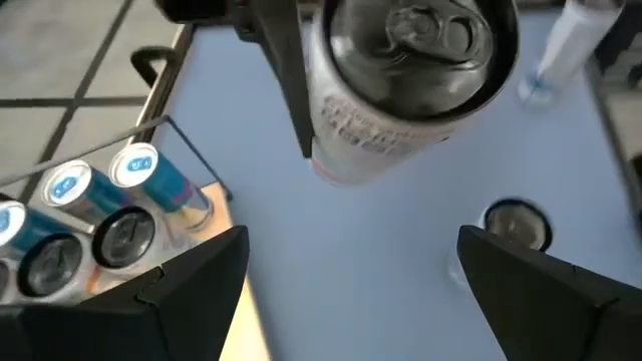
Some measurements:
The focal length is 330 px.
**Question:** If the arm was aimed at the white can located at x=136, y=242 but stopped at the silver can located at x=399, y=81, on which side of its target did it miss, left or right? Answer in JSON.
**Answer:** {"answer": "right"}

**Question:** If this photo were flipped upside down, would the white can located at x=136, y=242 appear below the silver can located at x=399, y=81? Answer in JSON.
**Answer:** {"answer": "no"}

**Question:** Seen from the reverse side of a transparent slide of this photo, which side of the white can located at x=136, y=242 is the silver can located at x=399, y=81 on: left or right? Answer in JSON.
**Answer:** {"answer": "left"}

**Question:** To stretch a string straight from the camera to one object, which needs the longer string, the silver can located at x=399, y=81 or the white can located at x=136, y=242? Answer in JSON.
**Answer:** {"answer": "the white can"}

